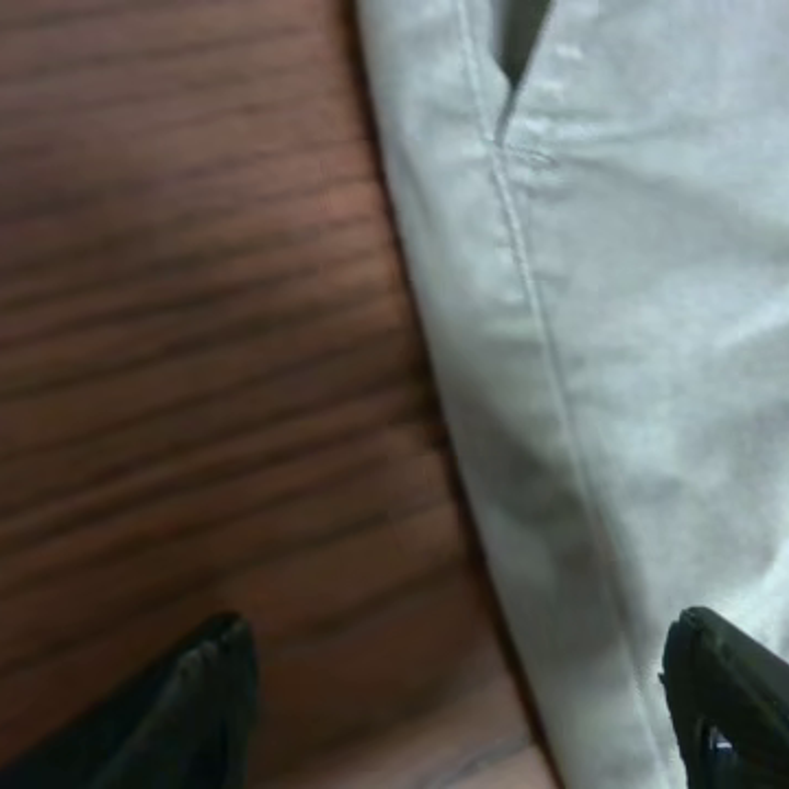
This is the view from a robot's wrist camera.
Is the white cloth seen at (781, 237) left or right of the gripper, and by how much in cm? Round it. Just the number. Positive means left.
-7

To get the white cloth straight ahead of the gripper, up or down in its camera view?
up

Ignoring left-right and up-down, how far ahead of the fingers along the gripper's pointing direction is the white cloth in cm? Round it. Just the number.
7

